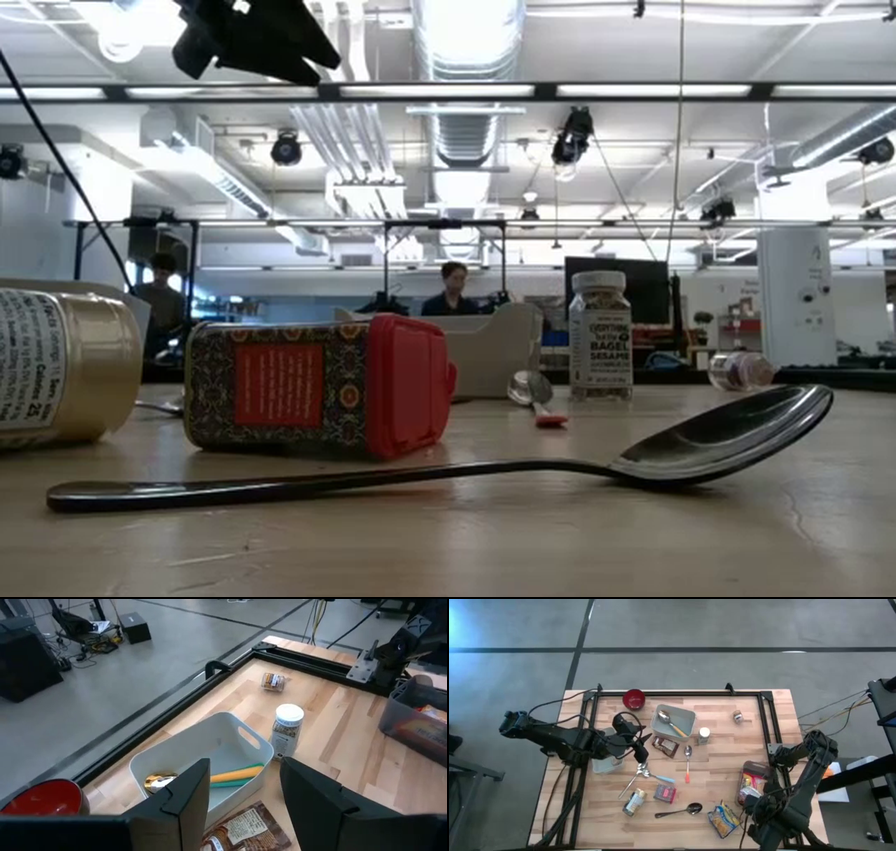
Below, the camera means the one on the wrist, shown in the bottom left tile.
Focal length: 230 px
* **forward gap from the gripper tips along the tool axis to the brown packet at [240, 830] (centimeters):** 16.3
